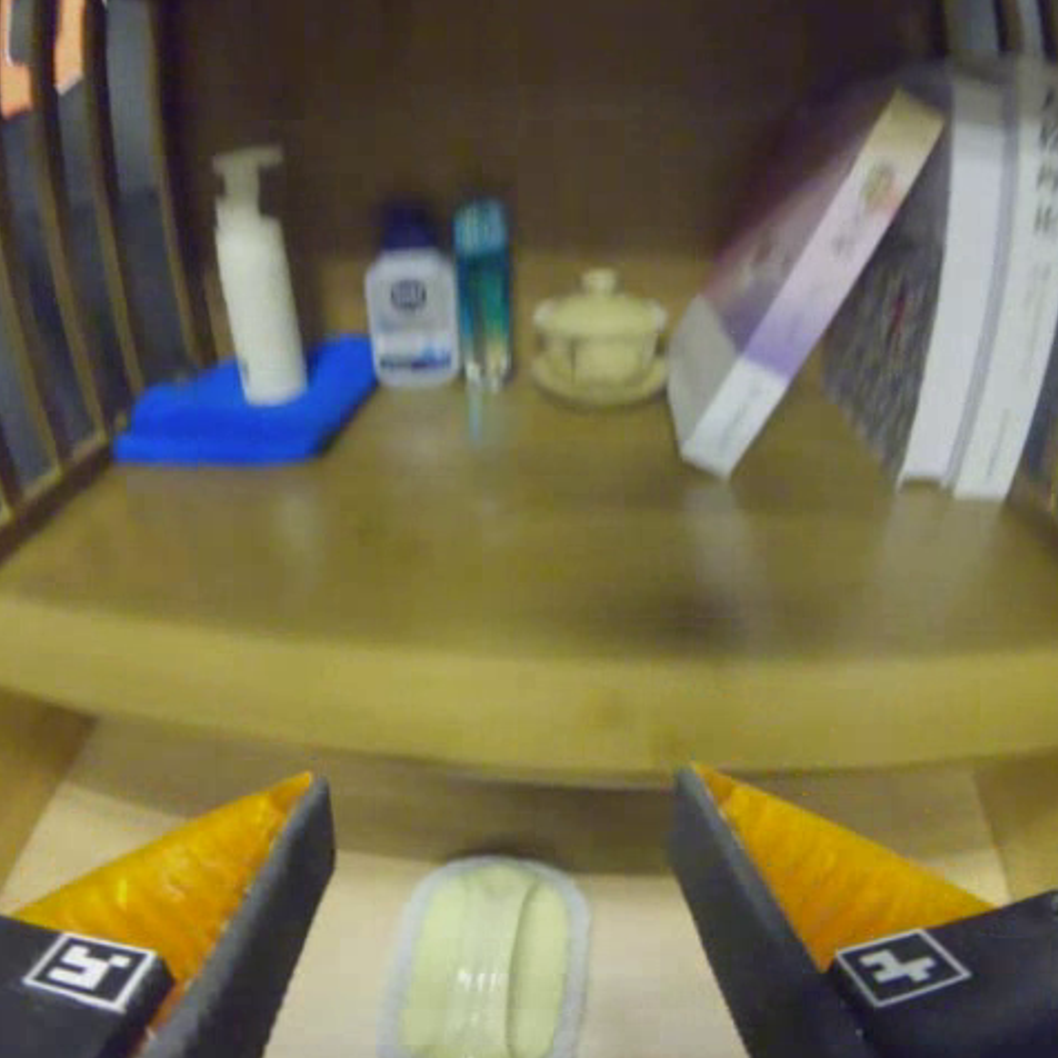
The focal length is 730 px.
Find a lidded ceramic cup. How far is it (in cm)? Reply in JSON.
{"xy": [596, 341], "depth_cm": 41.2}
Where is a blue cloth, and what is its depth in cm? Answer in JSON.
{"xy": [238, 416], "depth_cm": 40.7}
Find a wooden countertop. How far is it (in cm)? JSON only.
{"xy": [525, 583], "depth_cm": 30.0}
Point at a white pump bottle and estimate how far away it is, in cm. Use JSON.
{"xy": [258, 283], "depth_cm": 41.9}
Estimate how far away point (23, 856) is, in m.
0.27
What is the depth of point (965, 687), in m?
0.23
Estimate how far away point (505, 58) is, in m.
0.38
